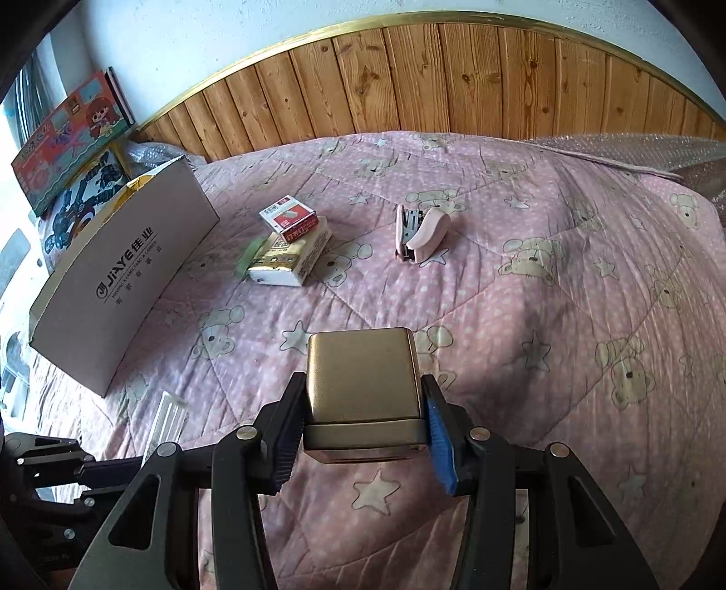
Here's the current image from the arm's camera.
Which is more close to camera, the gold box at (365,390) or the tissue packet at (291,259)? Going with the gold box.
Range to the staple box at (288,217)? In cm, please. Looks like 24.1cm.
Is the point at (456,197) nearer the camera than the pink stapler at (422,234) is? no
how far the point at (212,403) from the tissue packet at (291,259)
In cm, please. That's roughly 13.5cm.
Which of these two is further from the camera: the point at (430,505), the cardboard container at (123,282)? The cardboard container at (123,282) is further away.
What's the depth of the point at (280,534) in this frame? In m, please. Roughly 0.121m from the viewpoint.
